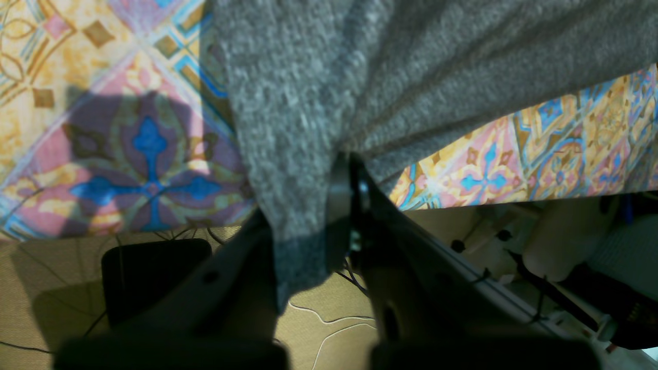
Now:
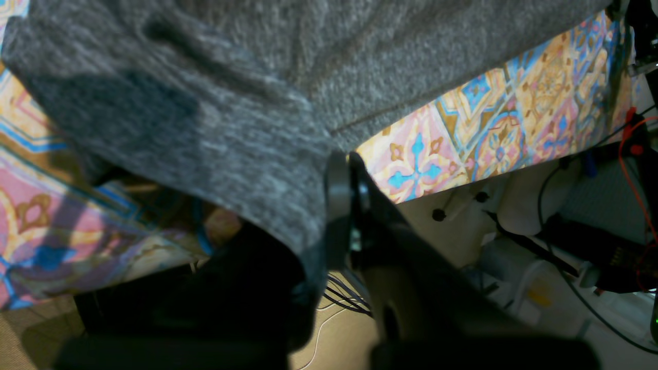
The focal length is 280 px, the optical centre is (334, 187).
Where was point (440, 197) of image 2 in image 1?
[461, 228]
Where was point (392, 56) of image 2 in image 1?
[498, 66]
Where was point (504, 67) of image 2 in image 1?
[577, 94]
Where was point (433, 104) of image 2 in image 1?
[511, 117]
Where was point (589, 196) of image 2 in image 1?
[621, 249]
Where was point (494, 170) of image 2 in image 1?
[552, 193]
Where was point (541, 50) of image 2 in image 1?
[607, 86]
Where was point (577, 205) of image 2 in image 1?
[607, 257]
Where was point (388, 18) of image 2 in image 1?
[507, 30]
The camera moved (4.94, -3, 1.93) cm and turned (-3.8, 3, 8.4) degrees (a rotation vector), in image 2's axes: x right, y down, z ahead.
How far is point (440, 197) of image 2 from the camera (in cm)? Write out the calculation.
In image 1: (461, 228)
Lens distortion: small
With the camera's turn undone = (461, 228) rotated by (3.8, -3, -8.4) degrees = (446, 191)
Parallax in x = 446 - 440 = 6 px, too small to triangulate
Estimated depth ≈ 161.0 cm
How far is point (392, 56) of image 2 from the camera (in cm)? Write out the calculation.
In image 1: (498, 66)
Lens distortion: small
With the camera's turn undone = (498, 66) rotated by (3.8, -3, -8.4) degrees = (463, 25)
Parallax in x = 463 - 392 = 71 px
Pixels from centre = 463 - 334 = 129 px
Depth = (focal length * move right - pixels from centre * move ahead) / parallax = (280 * 4.94 - 129 * 1.93) / 71 = (1383.2 - 248.97) / 71 = 1134.23 / 71 = 16.0 cm
